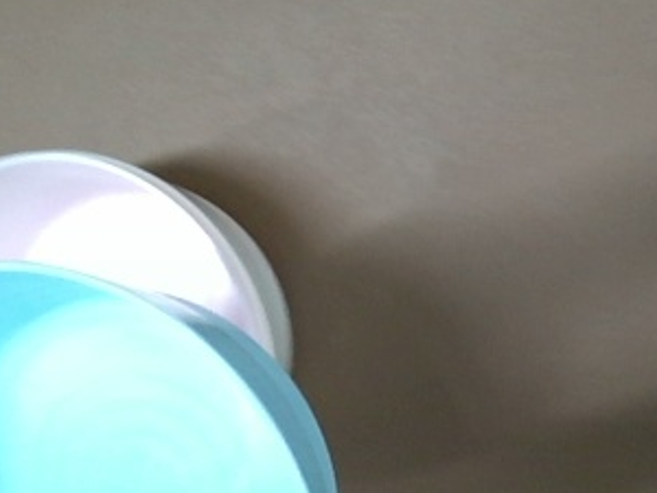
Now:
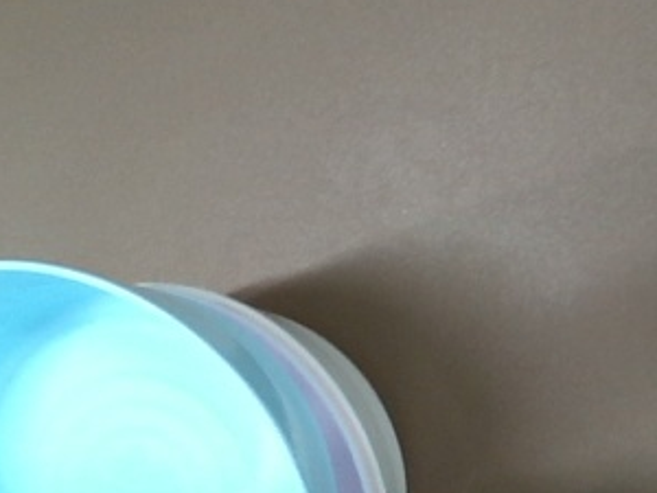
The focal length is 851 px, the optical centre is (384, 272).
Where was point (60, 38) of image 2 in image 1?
out of view
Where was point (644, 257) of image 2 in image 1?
[493, 135]
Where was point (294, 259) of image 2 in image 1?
[190, 138]
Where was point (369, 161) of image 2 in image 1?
[256, 48]
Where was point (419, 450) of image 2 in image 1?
[302, 305]
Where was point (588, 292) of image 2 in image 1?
[446, 166]
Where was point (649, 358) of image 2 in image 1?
[496, 222]
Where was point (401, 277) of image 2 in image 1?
[286, 154]
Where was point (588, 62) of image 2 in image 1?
out of view
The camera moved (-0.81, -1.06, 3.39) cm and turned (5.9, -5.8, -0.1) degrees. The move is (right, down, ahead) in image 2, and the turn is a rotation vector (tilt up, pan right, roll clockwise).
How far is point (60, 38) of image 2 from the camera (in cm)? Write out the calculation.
Same point in image 1: out of view, so can't triangulate
Estimated depth ≈ 26.6 cm
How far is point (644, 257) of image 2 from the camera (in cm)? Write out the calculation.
Same point in image 1: (493, 135)
Lens distortion: small
With the camera's turn undone = (493, 135) rotated by (-5.9, 5.8, 0.1) degrees = (581, 222)
Shift in x = 581 - 644 = -63 px
Pixels from centre = 581 - 384 = 197 px
Depth = (focal length × move right - pixels from centre × move ahead) / shift = (851 × (-0.81) - 197 × 3.39) / (-63) = (-689.31 - 667.83) / (-63) = -1357.14 / (-63) = 21.5 cm
